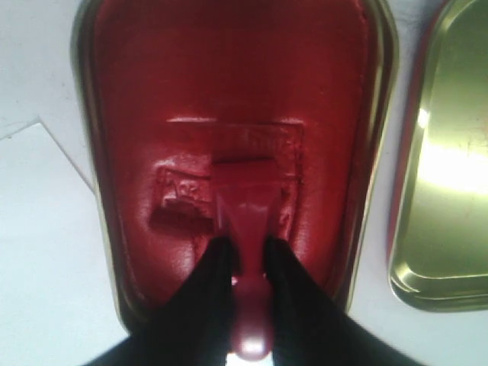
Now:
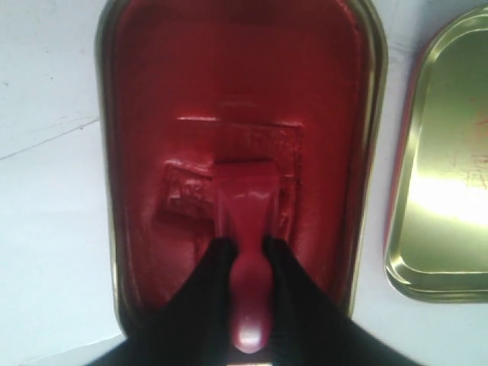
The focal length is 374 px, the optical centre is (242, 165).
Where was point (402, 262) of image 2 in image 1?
[407, 268]
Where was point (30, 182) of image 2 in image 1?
out of view
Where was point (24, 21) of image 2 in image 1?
out of view
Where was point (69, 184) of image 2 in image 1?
out of view
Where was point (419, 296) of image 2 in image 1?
[426, 305]
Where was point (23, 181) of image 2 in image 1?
out of view
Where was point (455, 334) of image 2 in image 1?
[464, 338]
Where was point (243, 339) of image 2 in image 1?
moved
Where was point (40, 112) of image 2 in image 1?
out of view
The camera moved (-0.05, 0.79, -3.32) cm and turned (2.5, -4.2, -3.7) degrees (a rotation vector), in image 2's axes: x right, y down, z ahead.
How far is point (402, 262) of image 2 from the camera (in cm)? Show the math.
In image 1: (407, 268)
Lens distortion: small
Corrected for the turn = (407, 268) rotated by (-2.5, 4.2, 3.7) degrees = (436, 302)
Parallax in y = 302 - 262 = 40 px
Pixels from centre = 302 - 165 = 137 px
Depth = (focal length * move down - pixels from centre * move ahead) / parallax = (374 * 0.79 - 137 * (-3.32)) / 40 = (295.46 - (-454.84)) / 40 = 750.3 / 40 = 18.8 cm
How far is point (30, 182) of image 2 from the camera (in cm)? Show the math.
In image 1: out of view, so can't triangulate
Depth by eye ~ 16.6 cm
